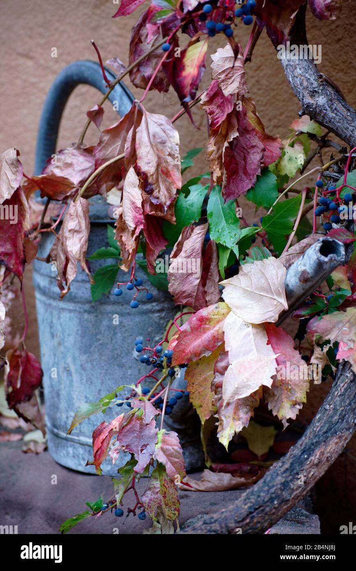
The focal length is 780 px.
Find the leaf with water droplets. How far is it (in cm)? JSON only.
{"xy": [257, 291], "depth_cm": 60.0}
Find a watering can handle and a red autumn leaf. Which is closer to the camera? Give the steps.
Watering can handle: at (63, 96), depth: about 84.9 cm
Red autumn leaf: at (130, 219), depth: about 63.9 cm
Depths: 63.9 < 84.9
Answer: red autumn leaf
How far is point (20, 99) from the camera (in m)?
1.099
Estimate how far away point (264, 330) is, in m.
0.610
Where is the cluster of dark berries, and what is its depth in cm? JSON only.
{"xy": [331, 206], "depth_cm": 62.2}
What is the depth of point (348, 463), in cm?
92.6
